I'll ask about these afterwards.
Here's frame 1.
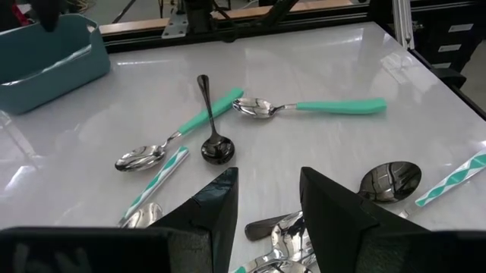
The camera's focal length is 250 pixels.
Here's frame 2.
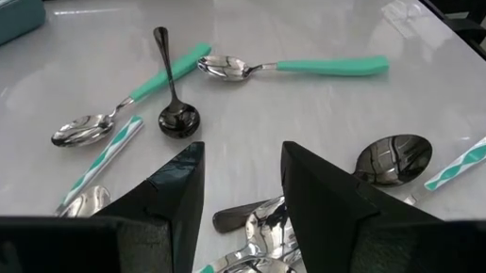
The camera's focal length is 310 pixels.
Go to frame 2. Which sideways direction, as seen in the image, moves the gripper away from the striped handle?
Left
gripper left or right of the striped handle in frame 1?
Left
